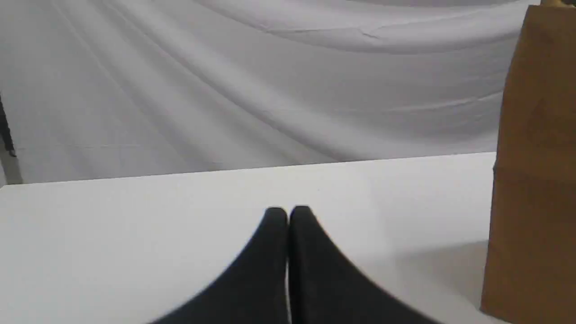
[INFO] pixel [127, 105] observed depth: 1.24 m
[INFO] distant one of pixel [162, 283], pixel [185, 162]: pixel [185, 162]
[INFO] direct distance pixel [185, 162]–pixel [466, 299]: 1.05 m
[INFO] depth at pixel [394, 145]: 1.31 m
